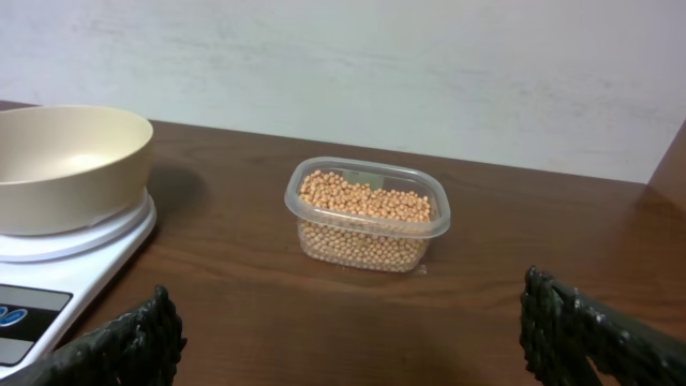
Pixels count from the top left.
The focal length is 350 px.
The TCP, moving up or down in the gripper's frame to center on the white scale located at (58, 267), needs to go 103 millimeters down.
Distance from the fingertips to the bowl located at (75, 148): 403 millimeters.
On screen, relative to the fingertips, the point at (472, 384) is lower.
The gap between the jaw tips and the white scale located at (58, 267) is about 298 millimeters.
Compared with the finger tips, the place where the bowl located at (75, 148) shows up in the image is higher.
